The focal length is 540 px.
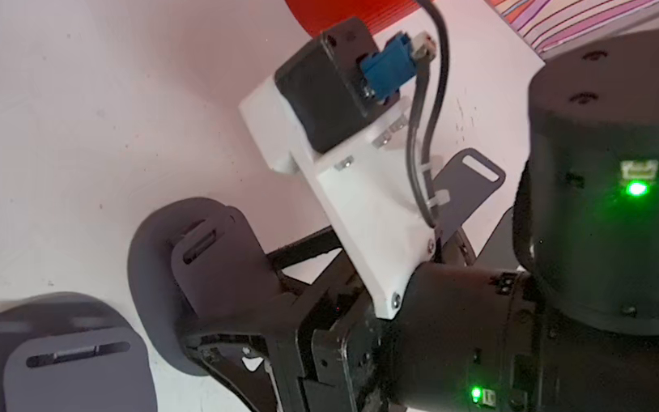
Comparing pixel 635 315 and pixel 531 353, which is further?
pixel 531 353

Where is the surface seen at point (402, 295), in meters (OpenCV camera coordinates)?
(0.028, 0.033, 0.210)

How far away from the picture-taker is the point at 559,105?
151 mm

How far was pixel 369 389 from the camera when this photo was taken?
0.205m

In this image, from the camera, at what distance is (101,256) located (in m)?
0.236

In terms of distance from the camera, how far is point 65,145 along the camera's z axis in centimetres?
23.7

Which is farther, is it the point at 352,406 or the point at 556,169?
the point at 352,406

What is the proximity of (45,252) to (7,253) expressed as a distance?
0.048 feet

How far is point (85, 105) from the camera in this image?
0.249 m

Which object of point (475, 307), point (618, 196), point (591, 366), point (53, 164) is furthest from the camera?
point (53, 164)

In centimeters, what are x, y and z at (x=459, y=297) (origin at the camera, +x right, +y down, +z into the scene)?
(4.9, 3.3, 20.5)

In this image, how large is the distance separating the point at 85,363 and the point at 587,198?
0.582ft

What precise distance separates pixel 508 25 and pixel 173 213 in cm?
59.6

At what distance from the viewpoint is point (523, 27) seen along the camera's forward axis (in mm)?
810

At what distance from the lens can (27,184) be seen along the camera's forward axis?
0.220 m

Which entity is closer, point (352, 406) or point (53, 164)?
point (352, 406)

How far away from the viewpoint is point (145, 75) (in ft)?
0.916

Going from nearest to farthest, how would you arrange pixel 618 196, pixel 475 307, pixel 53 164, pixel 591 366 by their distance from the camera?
pixel 618 196 → pixel 591 366 → pixel 475 307 → pixel 53 164

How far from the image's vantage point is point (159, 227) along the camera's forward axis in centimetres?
26.2

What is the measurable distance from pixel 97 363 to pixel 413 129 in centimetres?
14.4

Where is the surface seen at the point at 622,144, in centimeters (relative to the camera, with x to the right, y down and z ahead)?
(7.2, -1.3, 13.9)

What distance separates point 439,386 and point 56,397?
0.141m
